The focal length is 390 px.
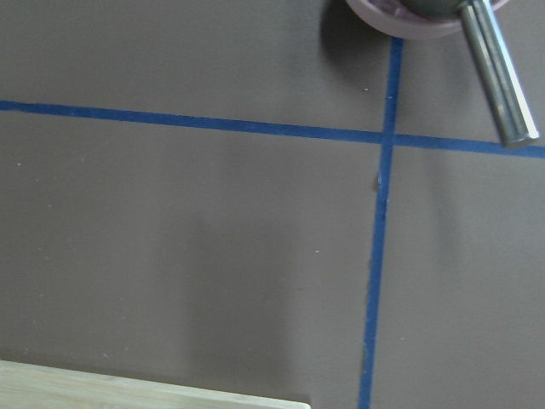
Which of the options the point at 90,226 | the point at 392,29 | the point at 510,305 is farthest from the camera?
the point at 90,226

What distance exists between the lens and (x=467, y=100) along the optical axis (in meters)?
0.336

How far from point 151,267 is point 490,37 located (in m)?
0.313

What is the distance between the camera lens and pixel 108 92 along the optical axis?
366 mm

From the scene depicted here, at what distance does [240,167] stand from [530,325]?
0.914ft

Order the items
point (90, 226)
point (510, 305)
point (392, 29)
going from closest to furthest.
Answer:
point (392, 29) → point (510, 305) → point (90, 226)

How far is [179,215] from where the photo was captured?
0.356 m

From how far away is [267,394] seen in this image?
1.130 feet

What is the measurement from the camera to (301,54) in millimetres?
350

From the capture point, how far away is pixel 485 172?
333 millimetres

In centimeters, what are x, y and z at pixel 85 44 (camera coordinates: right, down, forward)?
(-17.7, -14.9, 36.9)

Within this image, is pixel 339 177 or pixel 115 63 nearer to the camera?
pixel 339 177

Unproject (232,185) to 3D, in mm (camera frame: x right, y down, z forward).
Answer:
(-37, -16, 352)

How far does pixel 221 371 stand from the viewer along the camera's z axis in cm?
34.9

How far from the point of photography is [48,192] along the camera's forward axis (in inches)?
14.55

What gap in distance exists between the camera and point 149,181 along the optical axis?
0.360 m

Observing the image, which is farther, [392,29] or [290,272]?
[290,272]

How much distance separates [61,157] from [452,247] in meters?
0.361

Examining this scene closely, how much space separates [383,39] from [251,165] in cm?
15.9

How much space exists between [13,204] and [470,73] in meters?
0.432

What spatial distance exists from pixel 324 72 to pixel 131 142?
186 mm

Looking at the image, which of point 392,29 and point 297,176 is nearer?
point 392,29

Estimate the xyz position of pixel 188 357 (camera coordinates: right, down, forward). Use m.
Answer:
(-0.076, 0.138, 0.352)
